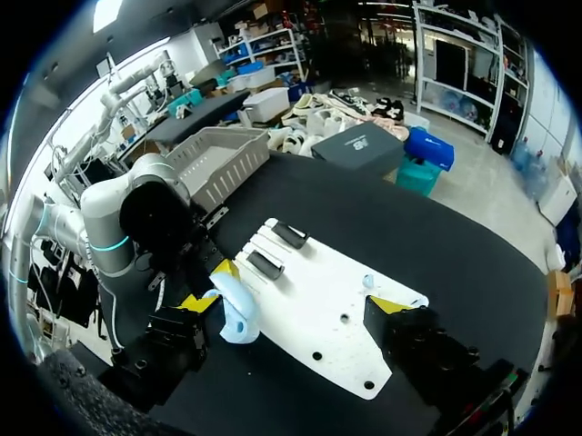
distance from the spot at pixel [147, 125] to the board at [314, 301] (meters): 3.116
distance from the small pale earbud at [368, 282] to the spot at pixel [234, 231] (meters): 0.260
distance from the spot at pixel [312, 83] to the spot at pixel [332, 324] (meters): 3.722
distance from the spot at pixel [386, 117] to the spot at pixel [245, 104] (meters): 1.189
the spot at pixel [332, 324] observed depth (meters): 0.223
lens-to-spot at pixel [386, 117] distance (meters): 0.879
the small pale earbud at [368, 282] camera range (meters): 0.213
